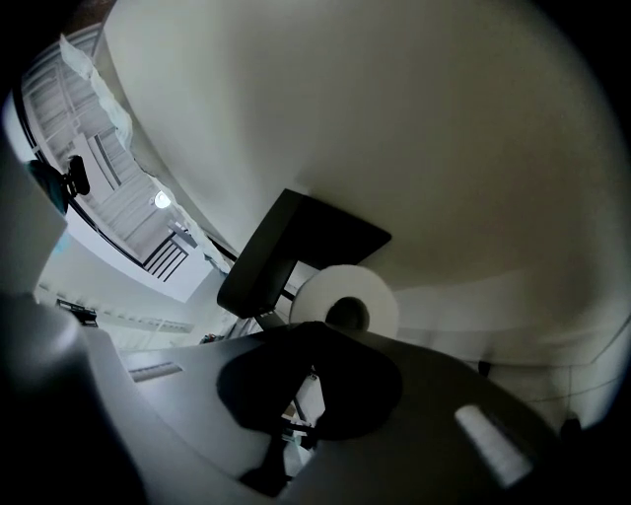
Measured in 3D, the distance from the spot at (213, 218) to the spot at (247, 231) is 18.0 cm.
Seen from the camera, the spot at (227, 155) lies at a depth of 11.4 cm.
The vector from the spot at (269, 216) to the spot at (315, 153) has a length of 5.0 cm.
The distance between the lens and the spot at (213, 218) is 37.1 cm.
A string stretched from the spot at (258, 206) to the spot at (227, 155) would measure 6.8 cm.
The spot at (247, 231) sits 28.6 cm from the camera.
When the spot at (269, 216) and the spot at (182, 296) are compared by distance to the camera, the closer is the spot at (269, 216).
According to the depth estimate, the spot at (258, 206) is 17.0 cm from the camera.
